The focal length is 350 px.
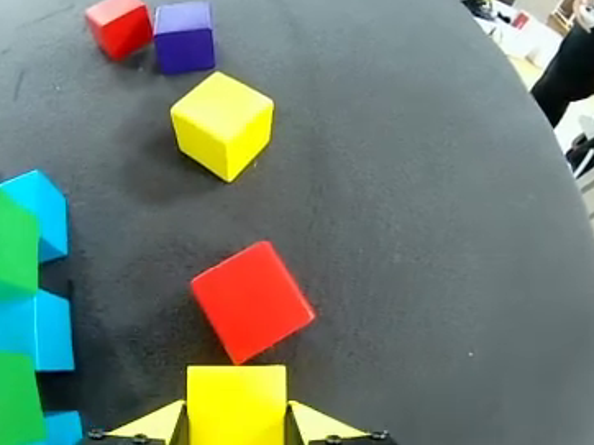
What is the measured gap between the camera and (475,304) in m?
0.15

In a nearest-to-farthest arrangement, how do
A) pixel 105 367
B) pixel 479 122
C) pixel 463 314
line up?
pixel 105 367 → pixel 463 314 → pixel 479 122

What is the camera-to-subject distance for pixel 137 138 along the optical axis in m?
0.16

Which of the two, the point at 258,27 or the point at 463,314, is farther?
the point at 258,27

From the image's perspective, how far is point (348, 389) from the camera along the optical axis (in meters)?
0.13

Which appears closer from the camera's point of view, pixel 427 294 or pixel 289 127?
pixel 427 294

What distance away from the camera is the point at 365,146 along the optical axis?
17.2 cm

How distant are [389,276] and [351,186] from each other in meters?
0.04

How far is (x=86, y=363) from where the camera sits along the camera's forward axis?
11.2 centimetres

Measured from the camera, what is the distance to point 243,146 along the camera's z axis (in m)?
0.14

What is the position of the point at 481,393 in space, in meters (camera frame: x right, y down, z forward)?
(0.092, 0.075, 0.133)

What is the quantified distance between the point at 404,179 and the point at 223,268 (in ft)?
0.35

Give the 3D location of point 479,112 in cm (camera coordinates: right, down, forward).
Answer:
(12.6, -7.8, 20.4)

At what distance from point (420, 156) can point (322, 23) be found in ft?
0.38

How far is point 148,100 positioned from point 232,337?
135 mm

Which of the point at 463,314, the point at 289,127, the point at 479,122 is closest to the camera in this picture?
the point at 463,314

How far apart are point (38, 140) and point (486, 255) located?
0.810ft

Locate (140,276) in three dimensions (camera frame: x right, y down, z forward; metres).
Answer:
(-0.064, 0.021, 0.130)

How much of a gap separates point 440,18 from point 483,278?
0.23 m

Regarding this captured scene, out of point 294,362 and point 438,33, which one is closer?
point 294,362

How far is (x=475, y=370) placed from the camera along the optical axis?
0.449ft

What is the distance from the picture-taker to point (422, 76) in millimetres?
206

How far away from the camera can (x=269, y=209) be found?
0.493 feet
